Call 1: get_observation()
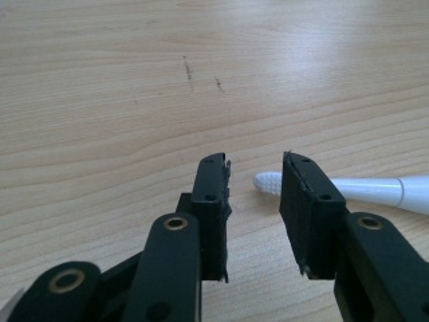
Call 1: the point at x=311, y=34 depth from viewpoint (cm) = 26.5
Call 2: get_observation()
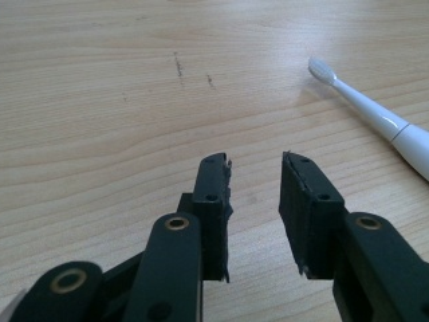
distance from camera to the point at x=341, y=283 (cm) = 7.3
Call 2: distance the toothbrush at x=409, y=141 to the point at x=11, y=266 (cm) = 23.4
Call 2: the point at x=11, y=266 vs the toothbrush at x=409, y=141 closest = point at x=11, y=266
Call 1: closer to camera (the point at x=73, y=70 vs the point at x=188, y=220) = point at x=188, y=220
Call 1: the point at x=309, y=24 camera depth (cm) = 27.3
